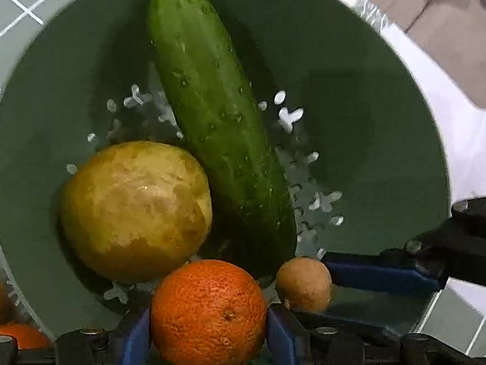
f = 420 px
If this photo were printed on thin paper and viewed from the back against a light, which side would the yellow-green round fruit @ (135, 208) be on, right or left?
Answer:
Right.
If you rotated this photo by 180 degrees, would the yellow-green round fruit @ (135, 208) be the lower of the two, compared with the cucumber?
Answer:
No.
